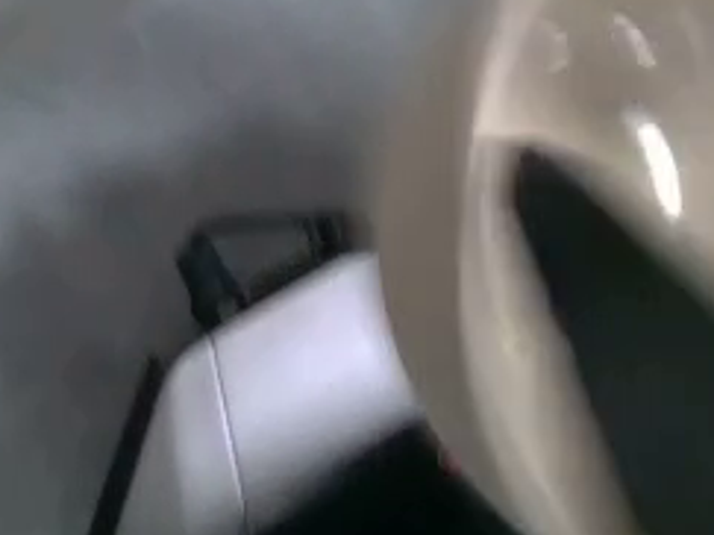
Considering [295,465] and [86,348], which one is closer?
[295,465]

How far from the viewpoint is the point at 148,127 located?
2.285 ft

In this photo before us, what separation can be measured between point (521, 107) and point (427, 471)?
1.073 ft

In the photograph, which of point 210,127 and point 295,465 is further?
point 210,127

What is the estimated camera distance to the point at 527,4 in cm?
18.8

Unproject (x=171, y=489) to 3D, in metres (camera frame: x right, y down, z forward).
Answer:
(-0.090, 0.107, 0.461)

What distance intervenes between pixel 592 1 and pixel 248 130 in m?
0.538

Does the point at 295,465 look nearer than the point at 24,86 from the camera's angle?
Yes

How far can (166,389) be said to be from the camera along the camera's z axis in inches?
18.25

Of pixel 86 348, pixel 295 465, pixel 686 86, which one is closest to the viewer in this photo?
pixel 686 86

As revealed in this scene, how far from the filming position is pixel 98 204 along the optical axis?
68.0cm

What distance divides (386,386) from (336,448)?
4.0 cm

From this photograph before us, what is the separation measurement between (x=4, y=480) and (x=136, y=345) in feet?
0.433

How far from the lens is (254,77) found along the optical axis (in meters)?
0.724

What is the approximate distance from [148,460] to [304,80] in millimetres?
367

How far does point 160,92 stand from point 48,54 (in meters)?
0.089

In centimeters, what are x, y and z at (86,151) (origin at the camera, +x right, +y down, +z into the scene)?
(-19.8, -8.5, 68.1)

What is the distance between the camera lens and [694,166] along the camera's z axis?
8.50 inches

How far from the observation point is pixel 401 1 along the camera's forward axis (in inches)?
30.02

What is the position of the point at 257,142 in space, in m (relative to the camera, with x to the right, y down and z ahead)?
(-0.076, -0.094, 0.719)

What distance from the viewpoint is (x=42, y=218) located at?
0.667 m

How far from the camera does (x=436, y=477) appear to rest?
49.8cm

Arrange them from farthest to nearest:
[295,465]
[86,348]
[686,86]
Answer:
[86,348], [295,465], [686,86]
